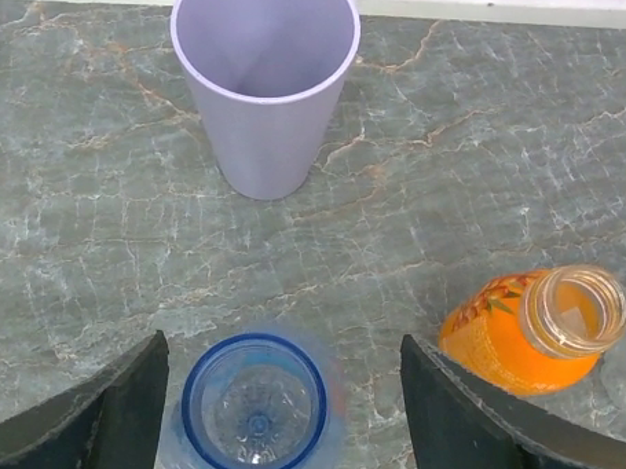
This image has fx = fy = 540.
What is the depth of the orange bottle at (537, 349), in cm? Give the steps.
Actual size ≈ 5.8 cm
Edges: (523, 274), (546, 392)
Size in pixels = √((546 − 523)² + (392 − 274)²) = 120 px
Depth = focal length × actual size / size in pixels = 540 × 5.8 / 120 = 26.1 cm
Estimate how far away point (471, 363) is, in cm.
28.5
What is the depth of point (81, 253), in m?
0.34
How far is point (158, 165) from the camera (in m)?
0.36
